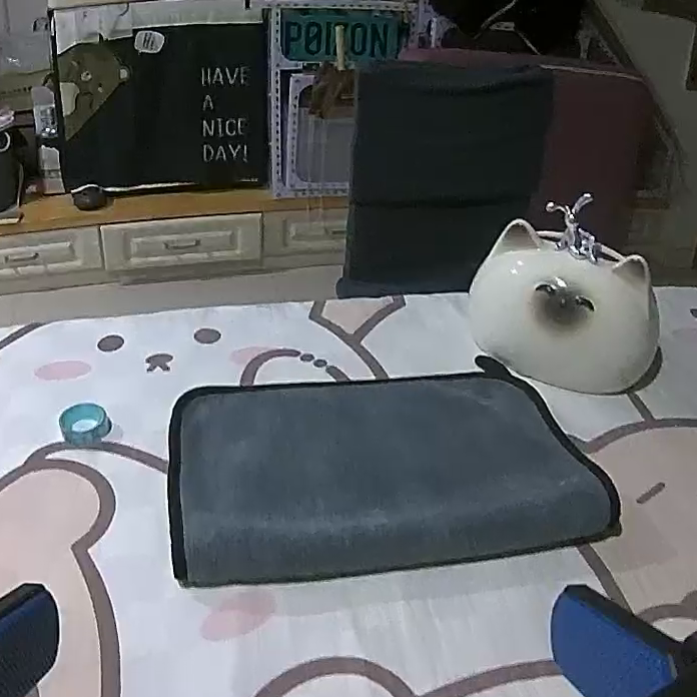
<question>Suppose a tracker confused the two and placed the white ceramic cat at the grey underside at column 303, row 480's location. In the image, is its error toward the left or right?</question>
<answer>left</answer>
<question>Would pulling the white ceramic cat toward the grey underside mean dragging it to the right in the image?</question>
<answer>no</answer>
<question>If y coordinates were measured upward from the bottom edge of the photo, which of the white ceramic cat or the grey underside would have the smaller y?</question>
<answer>the grey underside</answer>
<question>Which of the grey underside or the white ceramic cat would a wiper moving downward from the image's top border reach sooner?</question>
<answer>the white ceramic cat</answer>
